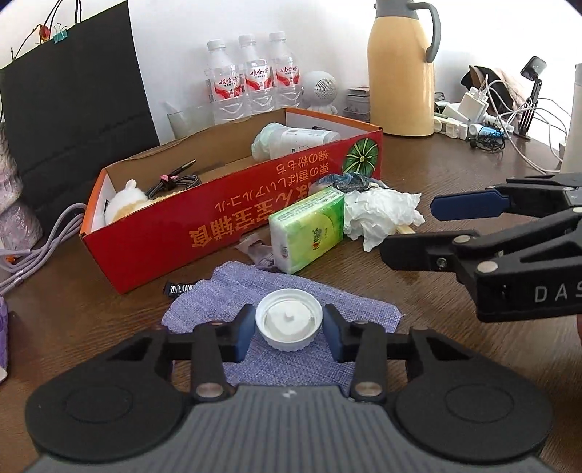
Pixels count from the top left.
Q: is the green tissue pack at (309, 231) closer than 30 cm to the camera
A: Yes
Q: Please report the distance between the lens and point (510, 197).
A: Approximately 13.4 cm
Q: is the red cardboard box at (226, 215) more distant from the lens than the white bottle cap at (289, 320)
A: Yes
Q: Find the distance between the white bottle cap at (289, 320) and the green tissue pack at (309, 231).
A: Approximately 7.7 cm
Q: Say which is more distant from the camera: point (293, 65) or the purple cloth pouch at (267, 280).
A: Point (293, 65)
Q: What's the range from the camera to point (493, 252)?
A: Approximately 7.9 cm
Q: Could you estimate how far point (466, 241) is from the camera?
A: Approximately 8.9 cm
